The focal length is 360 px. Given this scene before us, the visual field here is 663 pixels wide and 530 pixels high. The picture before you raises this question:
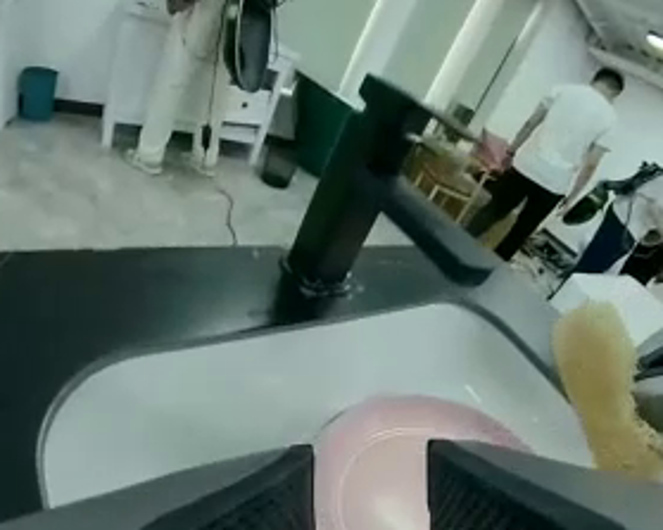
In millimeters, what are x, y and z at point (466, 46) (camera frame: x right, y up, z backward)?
(1243, 2080, -2947)

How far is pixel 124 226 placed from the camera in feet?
4.573

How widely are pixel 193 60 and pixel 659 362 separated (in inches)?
74.22

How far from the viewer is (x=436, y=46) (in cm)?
291.7

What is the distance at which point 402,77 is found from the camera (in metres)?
3.009

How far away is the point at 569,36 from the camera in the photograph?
10.893 feet

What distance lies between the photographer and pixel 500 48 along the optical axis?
10.509ft

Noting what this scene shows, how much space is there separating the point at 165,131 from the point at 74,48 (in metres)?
0.886

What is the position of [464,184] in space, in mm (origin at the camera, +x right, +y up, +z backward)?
(1015, 629, -2608)

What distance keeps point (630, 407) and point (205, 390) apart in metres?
0.213

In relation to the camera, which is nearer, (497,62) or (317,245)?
(317,245)

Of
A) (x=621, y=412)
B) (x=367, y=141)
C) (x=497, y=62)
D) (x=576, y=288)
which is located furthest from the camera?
(x=497, y=62)

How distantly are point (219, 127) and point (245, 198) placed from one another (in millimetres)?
404

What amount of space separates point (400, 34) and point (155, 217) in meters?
2.418

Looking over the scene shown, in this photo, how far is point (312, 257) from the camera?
0.896ft

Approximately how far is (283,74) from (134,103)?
860 mm

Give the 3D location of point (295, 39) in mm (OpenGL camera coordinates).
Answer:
(-283, 1669, -2416)

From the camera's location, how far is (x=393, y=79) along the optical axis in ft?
9.784

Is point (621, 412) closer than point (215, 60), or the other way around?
point (621, 412)

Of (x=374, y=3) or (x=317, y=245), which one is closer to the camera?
(x=317, y=245)

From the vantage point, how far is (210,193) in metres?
1.832

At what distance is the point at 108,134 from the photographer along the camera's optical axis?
174.9 cm

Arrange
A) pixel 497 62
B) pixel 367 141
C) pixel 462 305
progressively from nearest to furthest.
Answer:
pixel 367 141, pixel 462 305, pixel 497 62
